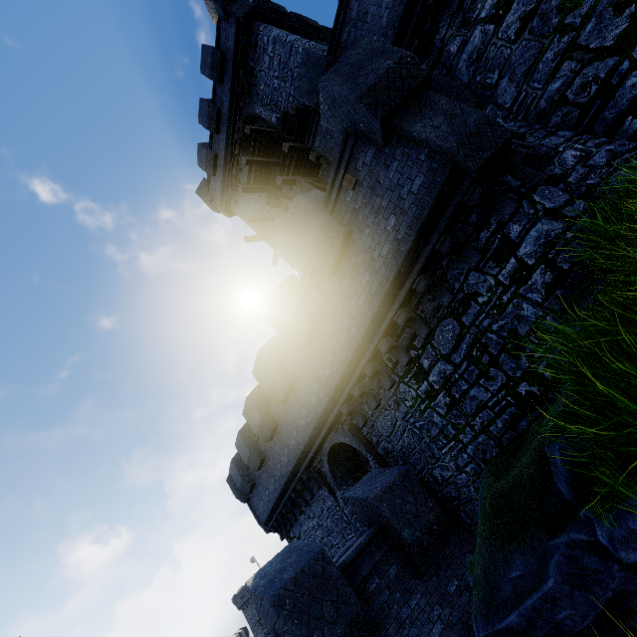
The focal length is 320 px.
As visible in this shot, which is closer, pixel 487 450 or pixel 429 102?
pixel 429 102

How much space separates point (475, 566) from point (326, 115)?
30.6 ft

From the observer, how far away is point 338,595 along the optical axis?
5973 millimetres

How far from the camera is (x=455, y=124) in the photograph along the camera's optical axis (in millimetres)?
5609

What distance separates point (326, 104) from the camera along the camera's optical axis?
7.01 meters

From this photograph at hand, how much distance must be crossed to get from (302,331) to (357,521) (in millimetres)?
7333

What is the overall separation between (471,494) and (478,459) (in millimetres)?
1095

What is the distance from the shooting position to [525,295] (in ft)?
19.1

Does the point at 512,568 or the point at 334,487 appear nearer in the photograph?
the point at 512,568

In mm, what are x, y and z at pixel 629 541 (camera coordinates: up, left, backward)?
(-1743, -2426, -2484)

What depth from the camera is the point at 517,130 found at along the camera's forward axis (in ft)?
21.0

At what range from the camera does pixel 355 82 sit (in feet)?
20.4

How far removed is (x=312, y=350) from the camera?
10297 mm

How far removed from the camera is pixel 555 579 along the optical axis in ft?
11.1

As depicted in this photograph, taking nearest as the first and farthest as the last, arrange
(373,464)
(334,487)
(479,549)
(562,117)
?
(479,549) → (562,117) → (373,464) → (334,487)

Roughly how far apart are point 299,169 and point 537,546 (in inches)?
560

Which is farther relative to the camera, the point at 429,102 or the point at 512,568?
the point at 429,102

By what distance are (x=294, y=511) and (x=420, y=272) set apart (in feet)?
46.1

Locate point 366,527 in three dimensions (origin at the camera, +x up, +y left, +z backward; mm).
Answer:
(-5278, -1222, -8062)

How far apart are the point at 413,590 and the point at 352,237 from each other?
7977 millimetres

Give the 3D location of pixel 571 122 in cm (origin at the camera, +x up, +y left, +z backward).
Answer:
(419, -542, -682)

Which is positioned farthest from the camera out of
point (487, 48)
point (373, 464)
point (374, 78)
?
point (373, 464)

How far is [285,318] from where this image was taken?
32.8 ft
